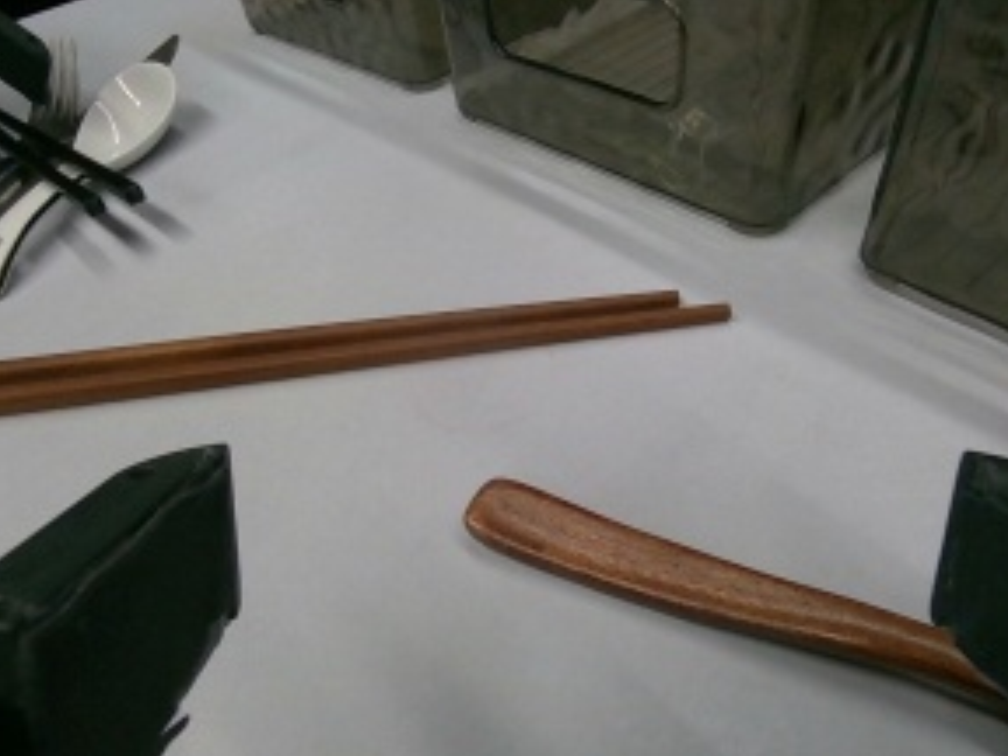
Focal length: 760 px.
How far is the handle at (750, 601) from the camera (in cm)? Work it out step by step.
Physical span ≈ 1.2 cm
Opposite edges: (741, 630), (760, 574)
Span in the image = sqrt((760 - 741)^2 + (630 - 574)^2) = 59 px
Depth = focal length * physical span / span in the image = 760 * 1.2 / 59 = 15.5 cm
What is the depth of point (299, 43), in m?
0.38
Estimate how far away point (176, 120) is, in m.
0.34
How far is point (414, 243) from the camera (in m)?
0.25
